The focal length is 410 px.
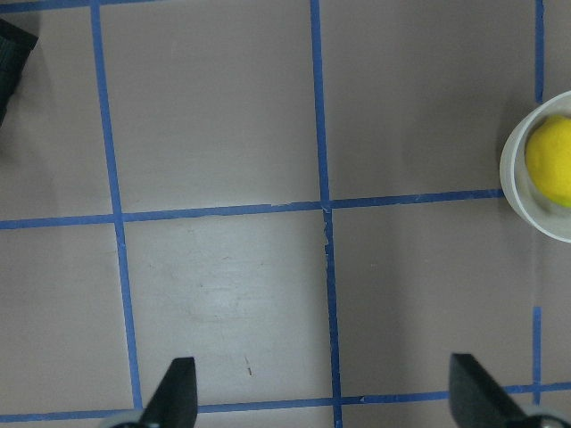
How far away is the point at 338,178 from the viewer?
46.9cm

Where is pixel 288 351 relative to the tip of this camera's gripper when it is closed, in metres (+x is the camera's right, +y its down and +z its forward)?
(-0.012, 0.105, 0.333)

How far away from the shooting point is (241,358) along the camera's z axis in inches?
19.46

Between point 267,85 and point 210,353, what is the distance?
0.319 metres

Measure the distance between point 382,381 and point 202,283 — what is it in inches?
9.60

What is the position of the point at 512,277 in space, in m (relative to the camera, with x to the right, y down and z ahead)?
(0.262, 0.072, 0.481)

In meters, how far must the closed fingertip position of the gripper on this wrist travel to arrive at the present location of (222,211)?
0.332

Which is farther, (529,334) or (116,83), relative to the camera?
(529,334)

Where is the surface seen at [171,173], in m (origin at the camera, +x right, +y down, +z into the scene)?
(-0.132, -0.048, 0.470)

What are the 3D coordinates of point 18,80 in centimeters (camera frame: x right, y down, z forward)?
(-30.0, -15.1, 45.9)

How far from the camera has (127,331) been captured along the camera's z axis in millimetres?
491

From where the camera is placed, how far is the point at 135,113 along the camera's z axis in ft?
1.518

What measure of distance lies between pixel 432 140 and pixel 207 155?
25.3 cm

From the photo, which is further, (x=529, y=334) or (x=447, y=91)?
(x=529, y=334)

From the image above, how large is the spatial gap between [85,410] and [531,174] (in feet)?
1.906

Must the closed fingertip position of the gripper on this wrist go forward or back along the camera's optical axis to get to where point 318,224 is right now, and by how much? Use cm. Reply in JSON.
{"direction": "forward", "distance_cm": 31.5}

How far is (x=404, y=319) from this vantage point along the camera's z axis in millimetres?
488

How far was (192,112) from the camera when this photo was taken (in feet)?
1.517

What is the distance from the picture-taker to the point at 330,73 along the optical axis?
456mm

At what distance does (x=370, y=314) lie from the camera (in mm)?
487

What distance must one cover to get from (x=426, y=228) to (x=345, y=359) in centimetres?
18.2

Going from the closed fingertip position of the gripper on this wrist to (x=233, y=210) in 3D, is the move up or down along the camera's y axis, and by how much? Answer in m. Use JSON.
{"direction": "up", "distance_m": 0.063}

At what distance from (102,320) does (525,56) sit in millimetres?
568

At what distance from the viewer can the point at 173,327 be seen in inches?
19.31
